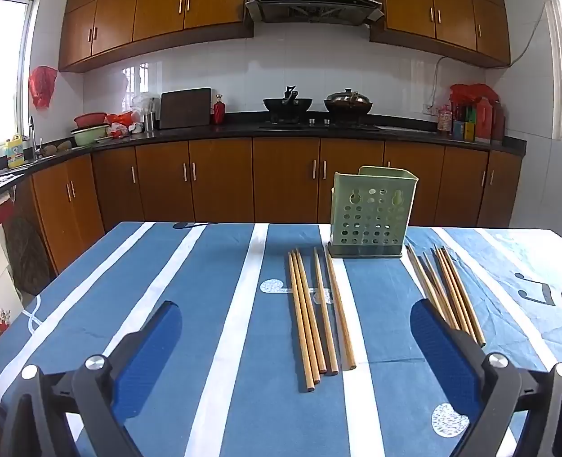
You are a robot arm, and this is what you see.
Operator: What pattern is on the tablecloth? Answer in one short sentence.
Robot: It has blue and white stripes.
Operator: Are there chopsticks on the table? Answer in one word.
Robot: Yes
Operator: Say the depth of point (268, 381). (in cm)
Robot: about 23.9 centimetres
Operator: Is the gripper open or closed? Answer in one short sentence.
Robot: The gripper is open.
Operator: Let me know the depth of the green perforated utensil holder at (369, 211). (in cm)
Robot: about 42.4 centimetres
